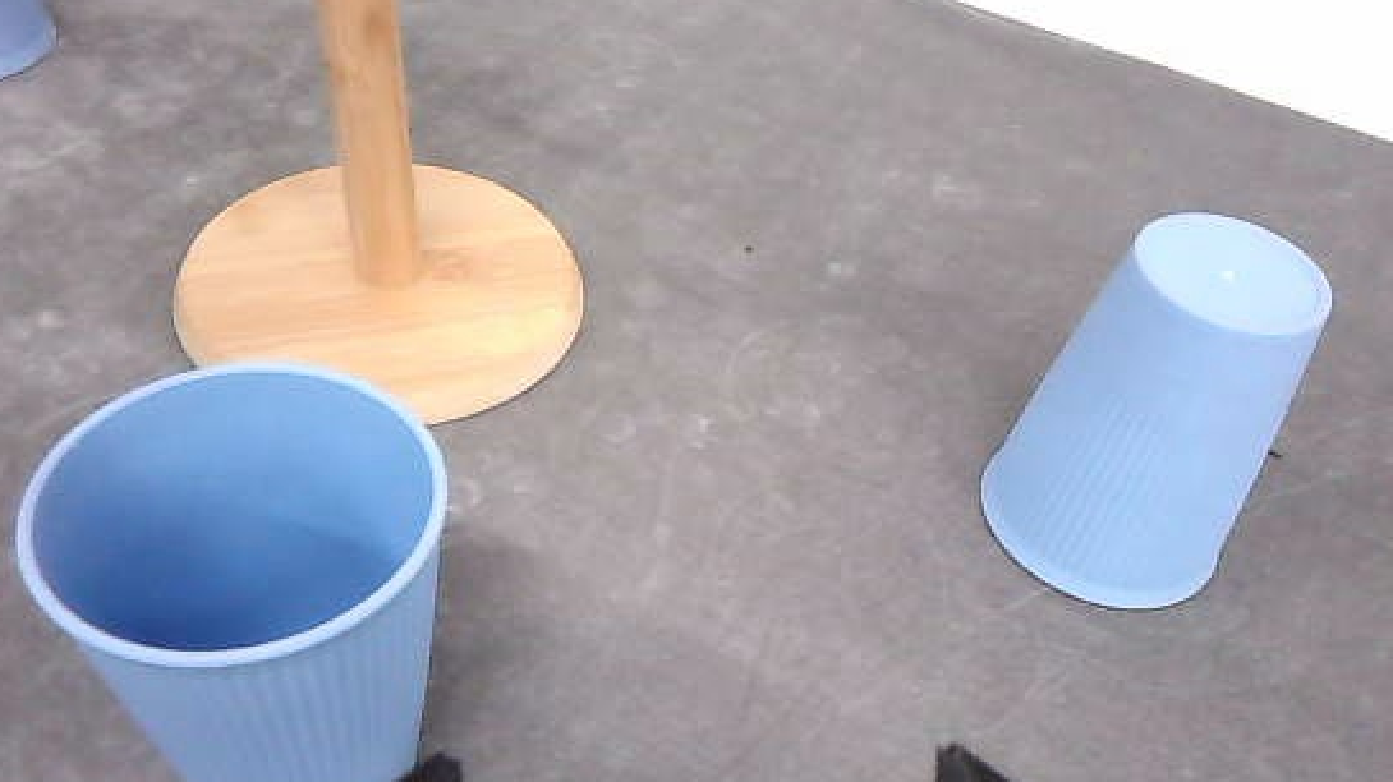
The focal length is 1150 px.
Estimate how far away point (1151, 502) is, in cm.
35.4
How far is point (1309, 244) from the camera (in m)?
0.54
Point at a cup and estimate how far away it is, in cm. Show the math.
Location: (231, 530)
Edges: (130, 395), (418, 741)
Size in pixels = √((418 - 130)² + (741 - 395)²) = 450 px
Actual size ≈ 10.9 cm
Distance from the camera = focal length · actual size / size in pixels = 1150 · 10.9 / 450 = 27.9 cm
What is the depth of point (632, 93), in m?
0.57
